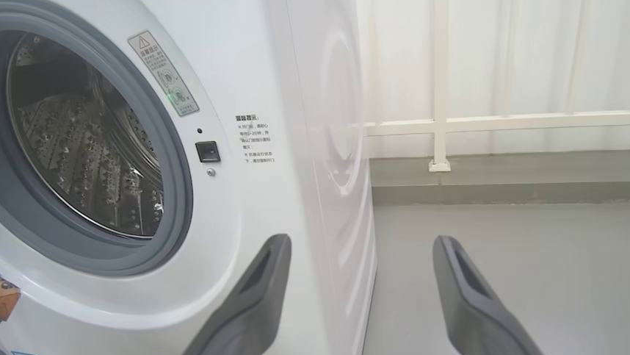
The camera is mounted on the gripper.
Looking at the washing machine near (293,70) and the spot at pixel (469,51), the camera sits closer to the washing machine near (293,70).
The spot at pixel (44,265) sits 52.7 cm from the camera.
The spot at pixel (241,142) is at a depth of 34.6 cm.
The estimated depth of the spot at pixel (253,133) from the camera is 34.0 cm.
In the real scene, the spot at pixel (469,51) and the washing machine near (293,70) are separated by 97.7 cm, point to point.
Looking at the spot at pixel (197,255) and the spot at pixel (378,190), what sits nearer the lens is the spot at pixel (197,255).
The spot at pixel (575,165) is at a depth of 111.6 cm.
